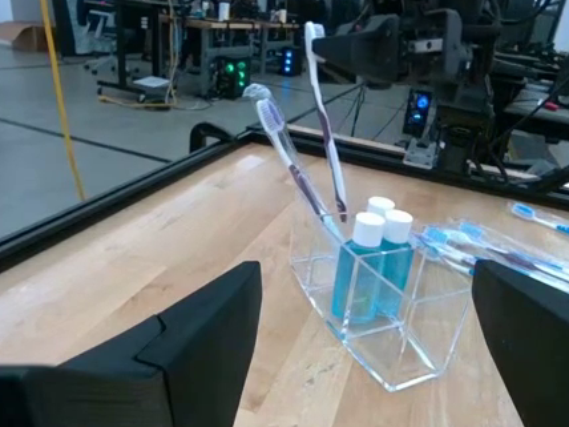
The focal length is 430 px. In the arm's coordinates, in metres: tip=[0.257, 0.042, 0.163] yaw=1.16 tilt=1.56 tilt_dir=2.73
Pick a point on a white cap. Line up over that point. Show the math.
White cap: at (367, 234)
Spot straight below the gripper: below the picture
Offset right in the picture: about 0.033 m
Offset up in the picture: about 0.201 m
Picture right, in the arm's axes = (cos(yaw), sin(yaw)) = (cos(1.16), sin(1.16)) = (0.399, 0.917)
Picture up, in the arm's axes = (-sin(yaw), cos(yaw)) = (-0.917, 0.399)
Move = offset right * picture right + offset up * picture up = 0.033 * (0.399, 0.917) + 0.201 * (-0.917, 0.399) = (-0.171, 0.110) m
Goal = tip + move = (0.257, 0.042) + (-0.171, 0.110) = (0.086, 0.152) m
Length of the move = sqrt((-0.171)^2 + 0.110^2) = 0.203 m
Lined up before the move (within 0.02 m)? 0.203 >= 0.02, so no
